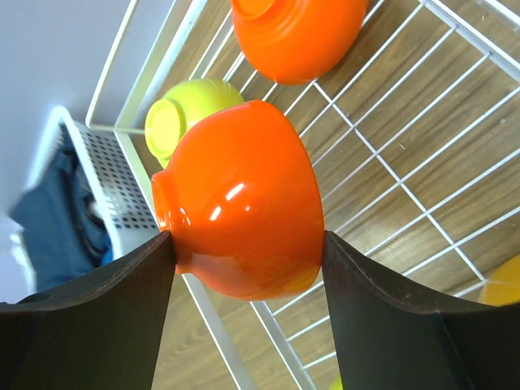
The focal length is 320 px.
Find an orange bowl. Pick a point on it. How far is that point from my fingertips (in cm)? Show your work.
Where the fingertips would meet: pixel (248, 239), depth ≈ 14.9 cm
Orange bowl: pixel (293, 40), depth ≈ 21.7 cm
Ahead = object depth - fingertip depth = 21.7 - 14.9 = 6.8 cm
Right of the fingertips ≈ 2.8 cm
Down from the fingertips ≈ -12.7 cm
Distance = sqrt(ahead^2 + right^2 + down^2) = sqrt(6.8^2 + 2.8^2 + (-12.7)^2) = 14.7 cm
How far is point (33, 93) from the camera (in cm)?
41.3
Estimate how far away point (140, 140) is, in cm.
50.0
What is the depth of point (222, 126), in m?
0.144
